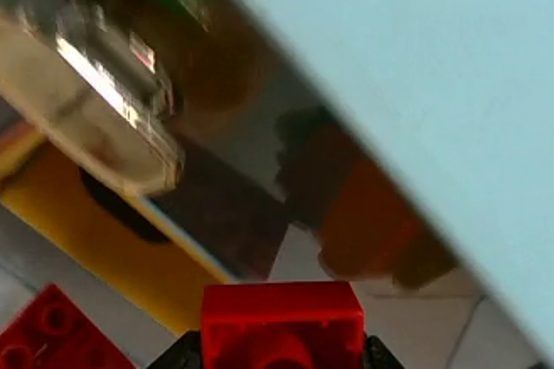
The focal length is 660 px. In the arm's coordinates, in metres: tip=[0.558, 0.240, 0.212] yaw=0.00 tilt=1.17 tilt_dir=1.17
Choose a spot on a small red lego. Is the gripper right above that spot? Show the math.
Small red lego: pixel (283, 344)
Going straight down, the gripper lands at: (120, 352)
Gap right in the picture ≈ -0.018 m, after correcting for the viewing angle (in raw pixels, the point is right of the landing spot)
Gap up in the picture ≈ 0.000 m
Picture right, in the arm's axes = (cos(yaw), sin(yaw)) = (cos(0.00), sin(0.00)) = (1.000, 0.000)
Picture up, in the arm's axes = (-sin(yaw), cos(yaw)) = (0.000, 1.000)
Move = gap right * picture right + gap up * picture up = -0.018 * (1.000, 0.000) + 0.000 * (0.000, 1.000) = (-0.018, 0.000) m
Target = tip + move = (0.558, 0.240) + (-0.018, 0.000) = (0.540, 0.240) m
Length of the move = sqrt((-0.018)^2 + 0.000^2) = 0.018 m
Lined up (within 0.02 m)? 0.018 < 0.02, so yes
